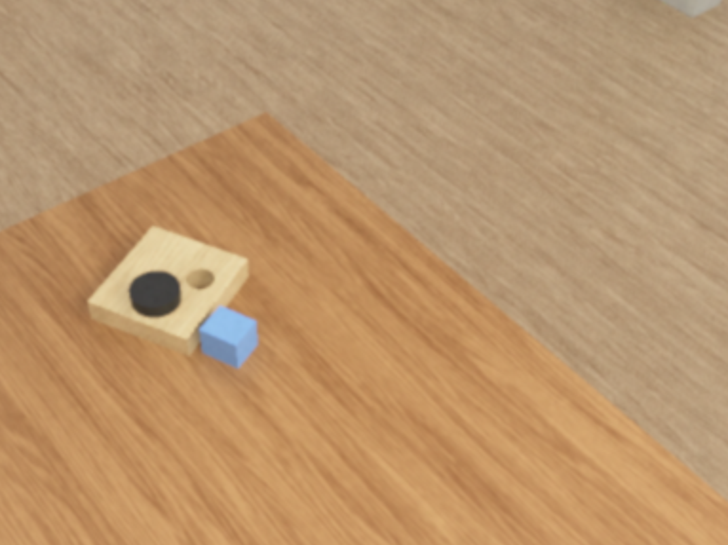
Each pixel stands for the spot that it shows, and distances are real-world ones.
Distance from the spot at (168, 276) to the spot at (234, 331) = 0.079 metres
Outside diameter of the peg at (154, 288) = 0.041 metres
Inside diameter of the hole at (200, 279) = 0.024 metres
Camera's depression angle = 45 degrees
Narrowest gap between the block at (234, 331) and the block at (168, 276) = 0.008 metres
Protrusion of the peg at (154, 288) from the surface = 0.013 metres
